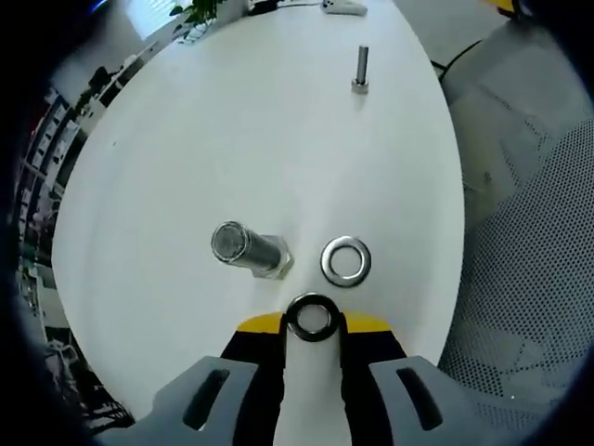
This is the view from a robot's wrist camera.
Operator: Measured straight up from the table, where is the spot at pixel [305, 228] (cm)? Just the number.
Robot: 0.0
